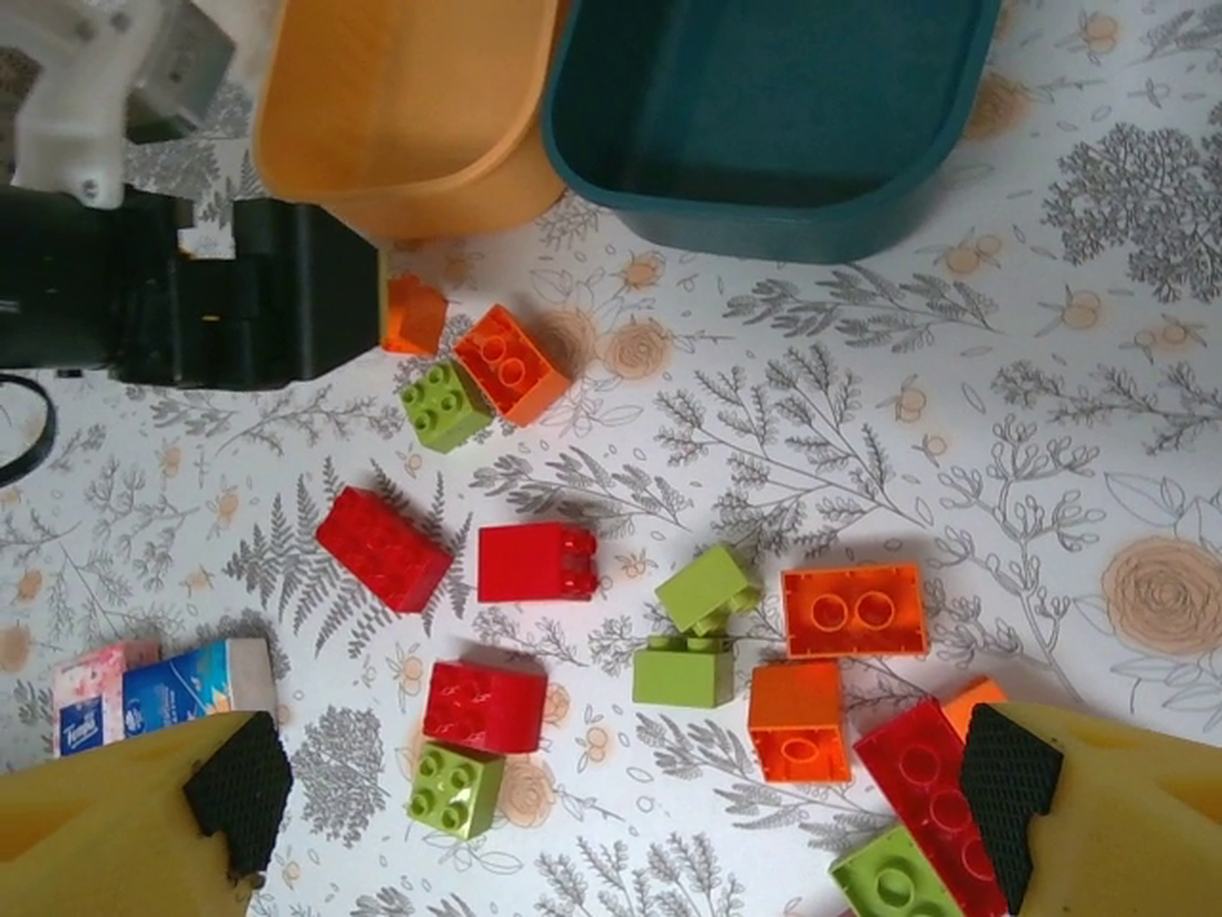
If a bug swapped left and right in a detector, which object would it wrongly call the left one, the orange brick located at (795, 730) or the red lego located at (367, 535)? the orange brick
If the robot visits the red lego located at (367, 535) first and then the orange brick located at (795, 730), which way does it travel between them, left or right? right
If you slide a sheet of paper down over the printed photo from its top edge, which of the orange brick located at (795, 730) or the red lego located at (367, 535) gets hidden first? the red lego
